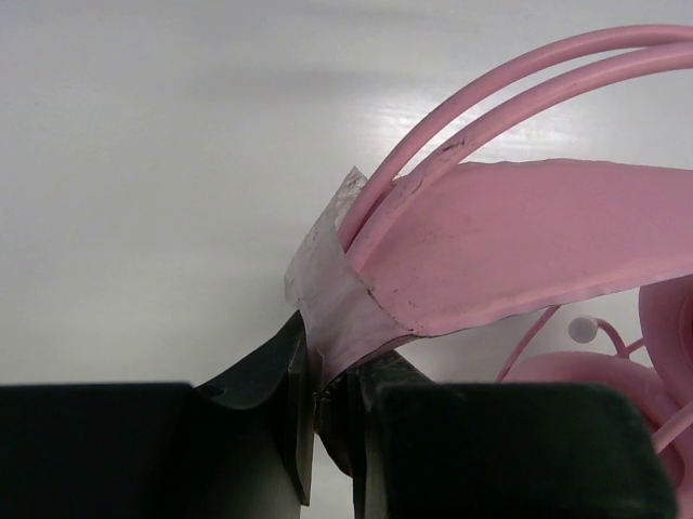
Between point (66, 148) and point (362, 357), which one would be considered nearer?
point (362, 357)

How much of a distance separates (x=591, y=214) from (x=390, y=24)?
8.85 inches

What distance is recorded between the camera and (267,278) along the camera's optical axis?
27.3 cm

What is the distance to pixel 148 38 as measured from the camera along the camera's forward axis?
10.12 inches

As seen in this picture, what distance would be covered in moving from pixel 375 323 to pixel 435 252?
2.1cm

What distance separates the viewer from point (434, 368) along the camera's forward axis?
283 millimetres

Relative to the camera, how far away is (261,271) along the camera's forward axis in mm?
273

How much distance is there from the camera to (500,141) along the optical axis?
0.274m

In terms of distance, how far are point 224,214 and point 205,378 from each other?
10.8 centimetres

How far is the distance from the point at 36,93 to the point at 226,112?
0.379ft

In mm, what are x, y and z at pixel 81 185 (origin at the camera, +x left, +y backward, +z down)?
(167, -262, -50)

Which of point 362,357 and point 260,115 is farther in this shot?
point 260,115

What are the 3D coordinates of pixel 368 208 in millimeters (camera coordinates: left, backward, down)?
(-5, -101, -14)

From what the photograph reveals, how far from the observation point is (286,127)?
10.48 inches

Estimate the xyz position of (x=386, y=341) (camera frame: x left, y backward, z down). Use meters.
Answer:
(-0.007, -0.087, 0.016)

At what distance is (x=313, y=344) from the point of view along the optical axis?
10.0 cm

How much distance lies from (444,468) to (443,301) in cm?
5.8

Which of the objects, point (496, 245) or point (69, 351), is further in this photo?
point (69, 351)

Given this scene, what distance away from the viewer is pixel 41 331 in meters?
0.268

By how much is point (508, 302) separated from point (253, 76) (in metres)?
0.236

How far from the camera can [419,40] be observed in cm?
26.6
